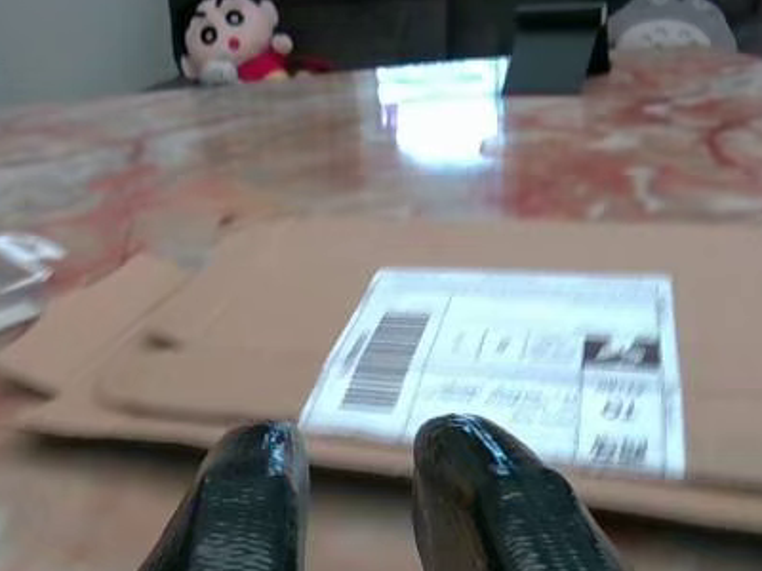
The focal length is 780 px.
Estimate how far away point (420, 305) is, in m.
0.27
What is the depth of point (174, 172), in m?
0.52
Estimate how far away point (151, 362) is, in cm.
25.8
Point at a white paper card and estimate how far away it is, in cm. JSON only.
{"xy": [562, 358], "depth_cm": 23.0}
